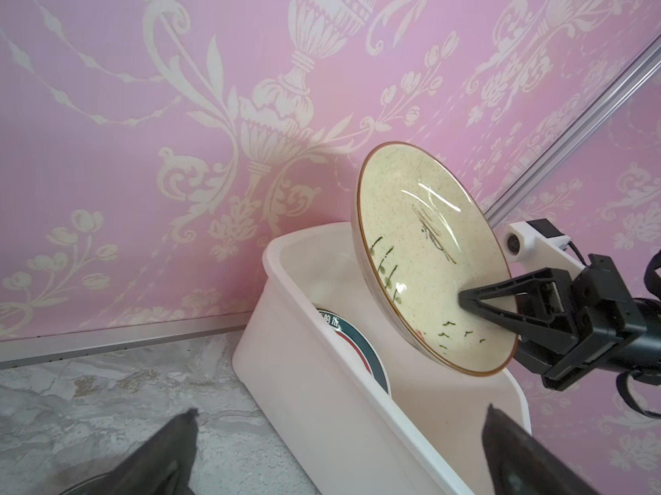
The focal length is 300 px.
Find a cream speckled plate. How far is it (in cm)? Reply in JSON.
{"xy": [426, 243], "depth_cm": 25.7}
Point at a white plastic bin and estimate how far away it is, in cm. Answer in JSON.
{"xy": [391, 458], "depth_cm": 26.9}
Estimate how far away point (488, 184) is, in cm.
61.6
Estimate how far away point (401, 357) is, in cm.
47.5
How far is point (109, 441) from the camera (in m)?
0.272
